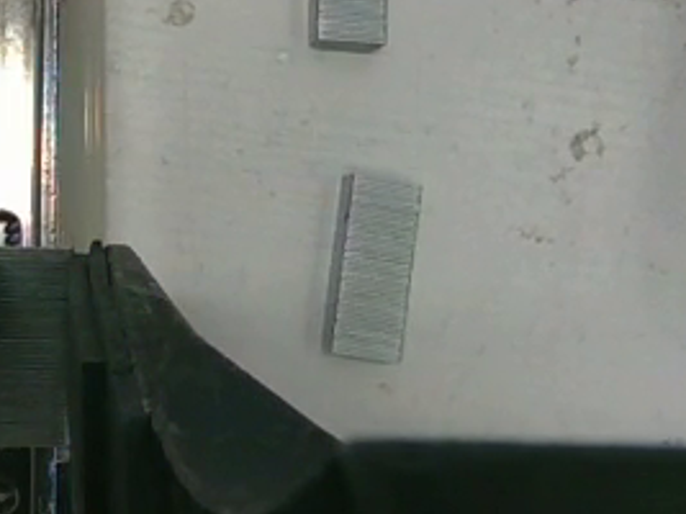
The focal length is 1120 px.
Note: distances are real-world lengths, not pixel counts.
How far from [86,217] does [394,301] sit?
0.056 m

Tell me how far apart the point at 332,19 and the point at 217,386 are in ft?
0.389

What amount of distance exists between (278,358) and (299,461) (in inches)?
4.87

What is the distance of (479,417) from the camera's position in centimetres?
21.4

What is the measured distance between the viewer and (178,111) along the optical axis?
19.8 cm

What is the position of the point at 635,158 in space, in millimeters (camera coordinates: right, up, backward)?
(52, 19, -223)

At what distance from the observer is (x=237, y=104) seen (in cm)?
20.1

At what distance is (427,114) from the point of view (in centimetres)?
21.1

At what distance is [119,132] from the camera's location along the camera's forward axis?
0.638ft

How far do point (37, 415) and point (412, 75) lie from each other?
0.099 meters

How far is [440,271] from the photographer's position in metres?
0.212

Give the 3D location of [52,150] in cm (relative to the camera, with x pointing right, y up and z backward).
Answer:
(-4.5, 1.6, -16.9)

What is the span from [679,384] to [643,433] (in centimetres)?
1.1

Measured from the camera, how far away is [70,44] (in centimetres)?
17.8

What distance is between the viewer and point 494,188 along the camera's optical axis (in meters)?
0.215

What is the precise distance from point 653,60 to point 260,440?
161 millimetres

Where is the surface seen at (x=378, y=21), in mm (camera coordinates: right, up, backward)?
(6, 42, -203)

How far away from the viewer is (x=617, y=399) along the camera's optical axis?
22.2 centimetres
